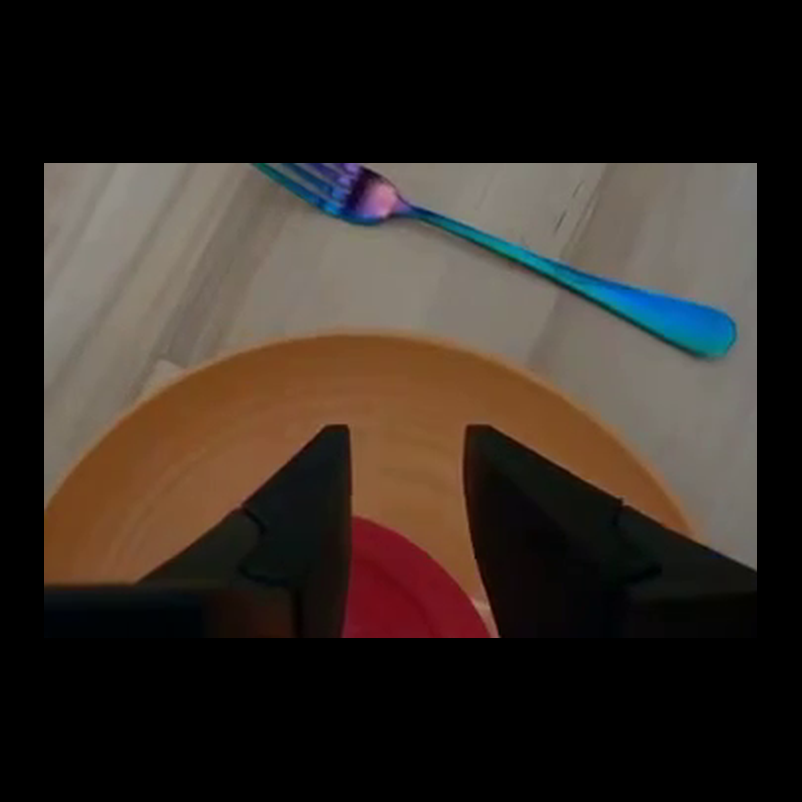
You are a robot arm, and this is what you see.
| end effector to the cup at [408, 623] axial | 82 mm |
